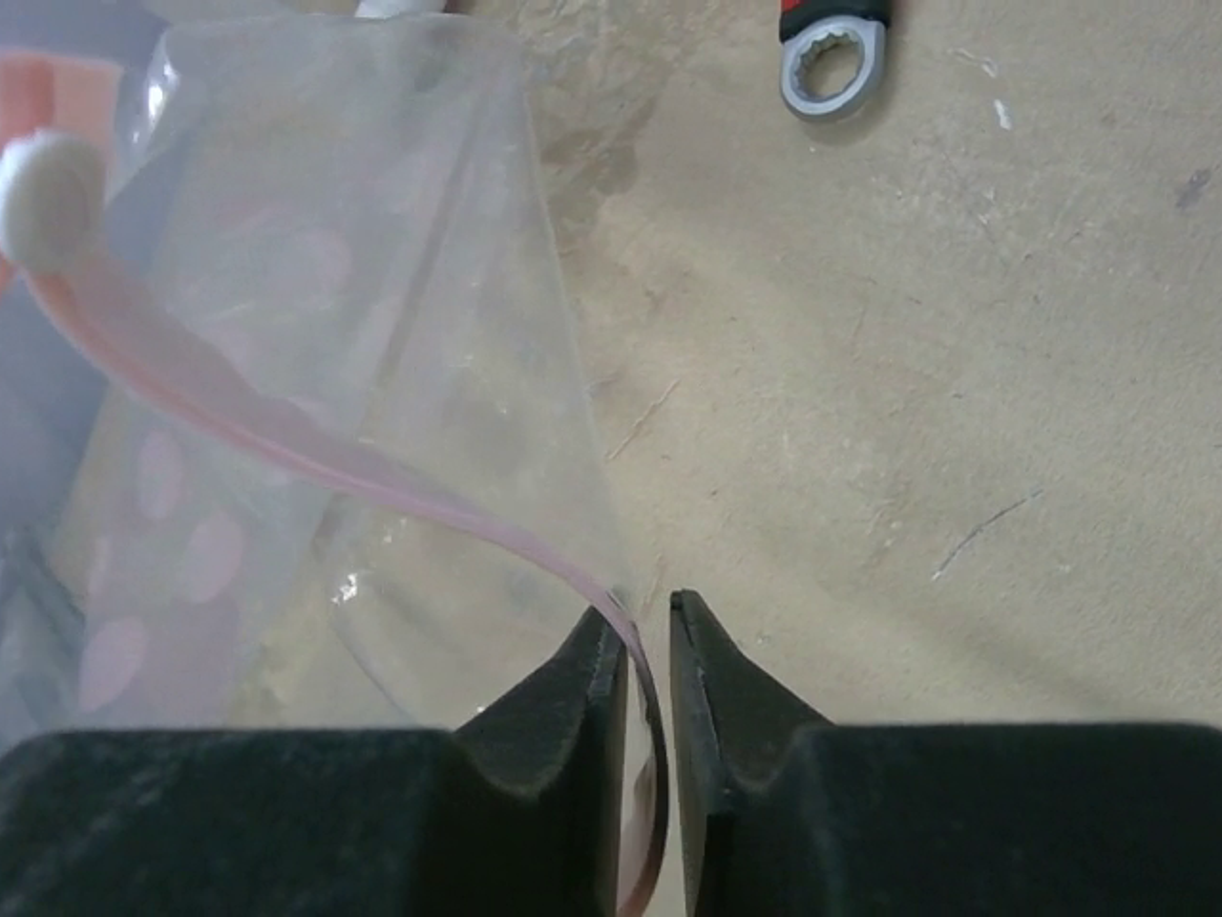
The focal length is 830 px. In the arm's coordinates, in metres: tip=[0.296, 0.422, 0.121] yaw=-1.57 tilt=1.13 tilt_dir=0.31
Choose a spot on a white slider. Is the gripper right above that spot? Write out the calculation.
White slider: pixel (21, 195)
Going straight down, the gripper lands at: (852, 630)
Offset right in the image: about -0.025 m
Offset up in the image: about 0.045 m
Image right, in the arm's axes = (cos(yaw), sin(yaw)) = (cos(-1.57), sin(-1.57)) = (0.001, -1.000)
Image up, in the arm's axes = (-sin(yaw), cos(yaw)) = (1.000, 0.001)
Move = offset right * image right + offset up * image up = -0.025 * (0.001, -1.000) + 0.045 * (1.000, 0.001) = (0.045, 0.025) m
Target = tip + move = (0.296, 0.422) + (0.045, 0.025) = (0.341, 0.447) m
Distance to move = sqrt(0.045^2 + 0.025^2) = 0.051 m
Lined up (within 0.02 m)? 0.051 >= 0.02, so no
